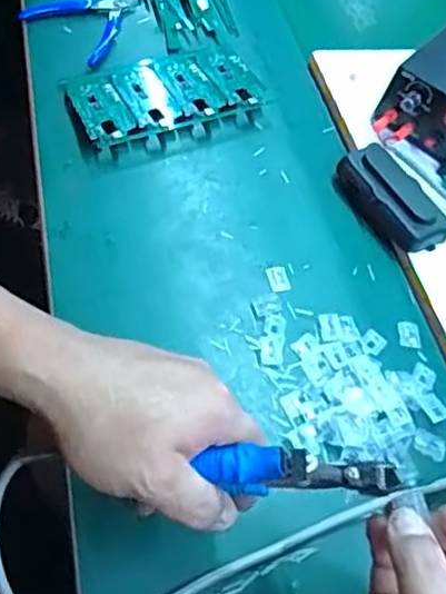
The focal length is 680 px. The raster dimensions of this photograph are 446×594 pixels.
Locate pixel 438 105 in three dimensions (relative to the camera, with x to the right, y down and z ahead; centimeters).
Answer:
(19.8, -17.9, 64.2)

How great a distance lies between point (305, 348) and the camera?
555 mm

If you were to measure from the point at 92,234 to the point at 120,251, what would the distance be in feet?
0.092

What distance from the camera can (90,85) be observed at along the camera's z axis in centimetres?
64.1

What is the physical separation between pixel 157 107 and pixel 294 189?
0.151 metres

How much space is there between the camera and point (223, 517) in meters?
0.402

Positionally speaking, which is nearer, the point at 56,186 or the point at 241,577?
the point at 241,577

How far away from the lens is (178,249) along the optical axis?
0.576 meters

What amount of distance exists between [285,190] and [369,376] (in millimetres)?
185

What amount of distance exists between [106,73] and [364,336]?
34.9 cm

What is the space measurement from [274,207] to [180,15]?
0.881 ft

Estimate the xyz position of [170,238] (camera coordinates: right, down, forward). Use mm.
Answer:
(-45, -51, 581)

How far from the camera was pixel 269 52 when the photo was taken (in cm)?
73.6

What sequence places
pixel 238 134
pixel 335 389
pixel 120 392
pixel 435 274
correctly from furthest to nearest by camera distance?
pixel 238 134
pixel 435 274
pixel 335 389
pixel 120 392

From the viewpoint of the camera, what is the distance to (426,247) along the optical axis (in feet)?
2.009

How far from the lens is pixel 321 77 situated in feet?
2.383

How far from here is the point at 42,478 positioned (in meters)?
0.524

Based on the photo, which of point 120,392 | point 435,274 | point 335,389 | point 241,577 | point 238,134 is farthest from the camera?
point 238,134

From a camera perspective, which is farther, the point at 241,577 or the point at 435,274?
the point at 435,274

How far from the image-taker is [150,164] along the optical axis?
621 millimetres

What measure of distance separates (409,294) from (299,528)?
21.6 centimetres

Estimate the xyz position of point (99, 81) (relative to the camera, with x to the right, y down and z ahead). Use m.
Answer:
(-0.122, -0.214, 0.650)

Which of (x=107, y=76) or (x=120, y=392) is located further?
(x=107, y=76)
